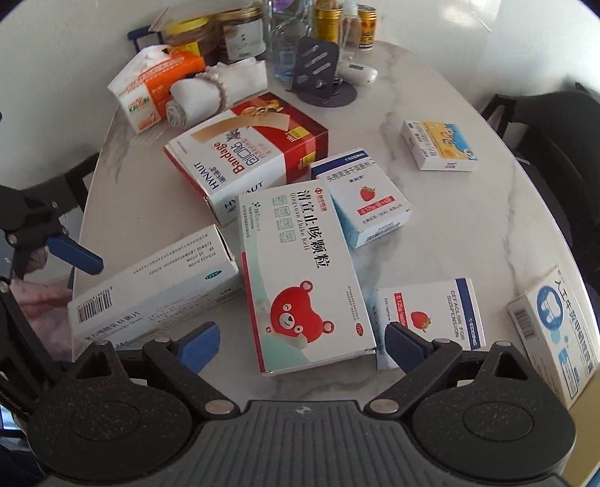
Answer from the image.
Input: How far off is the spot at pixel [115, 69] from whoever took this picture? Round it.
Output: 14 inches
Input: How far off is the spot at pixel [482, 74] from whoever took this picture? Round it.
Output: 21 inches
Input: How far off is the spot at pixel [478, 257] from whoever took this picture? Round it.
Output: 9 inches
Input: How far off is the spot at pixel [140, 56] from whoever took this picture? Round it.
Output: 10 inches
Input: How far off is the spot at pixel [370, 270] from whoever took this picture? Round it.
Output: 9 inches
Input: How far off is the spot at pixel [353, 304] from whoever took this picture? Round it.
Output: 7 inches
